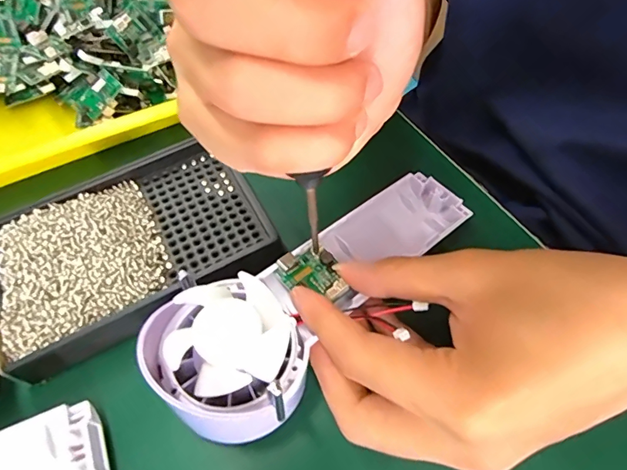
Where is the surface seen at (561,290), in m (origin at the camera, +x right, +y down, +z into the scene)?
(0.086, 0.019, 0.149)

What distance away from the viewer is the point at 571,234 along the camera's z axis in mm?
279

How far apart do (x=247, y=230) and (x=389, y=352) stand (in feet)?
0.379

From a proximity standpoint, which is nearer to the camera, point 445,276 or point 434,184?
point 445,276

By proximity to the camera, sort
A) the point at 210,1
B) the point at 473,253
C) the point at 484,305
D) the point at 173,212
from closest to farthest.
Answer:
1. the point at 210,1
2. the point at 484,305
3. the point at 473,253
4. the point at 173,212

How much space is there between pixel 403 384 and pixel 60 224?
19.7 cm

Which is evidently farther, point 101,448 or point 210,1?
point 101,448

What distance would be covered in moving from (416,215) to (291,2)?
0.536 ft

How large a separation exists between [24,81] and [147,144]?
0.097m

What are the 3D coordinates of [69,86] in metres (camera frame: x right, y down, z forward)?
(-0.164, -0.100, 0.302)

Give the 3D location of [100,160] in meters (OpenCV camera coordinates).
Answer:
(-0.139, -0.049, 0.292)

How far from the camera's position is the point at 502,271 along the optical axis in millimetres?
161

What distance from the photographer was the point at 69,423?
0.190 metres

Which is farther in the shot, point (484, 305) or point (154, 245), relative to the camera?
point (154, 245)

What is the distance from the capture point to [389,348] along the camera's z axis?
6.13 inches

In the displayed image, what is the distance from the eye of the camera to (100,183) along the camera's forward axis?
0.252 metres

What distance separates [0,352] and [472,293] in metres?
0.209

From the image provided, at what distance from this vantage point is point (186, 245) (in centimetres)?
23.7

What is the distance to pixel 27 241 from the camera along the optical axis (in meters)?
0.232

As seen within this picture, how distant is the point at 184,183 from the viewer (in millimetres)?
259

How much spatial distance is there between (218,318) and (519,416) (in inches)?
4.43

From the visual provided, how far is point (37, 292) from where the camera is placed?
0.714ft

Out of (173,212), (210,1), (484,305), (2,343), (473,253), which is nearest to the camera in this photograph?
(210,1)
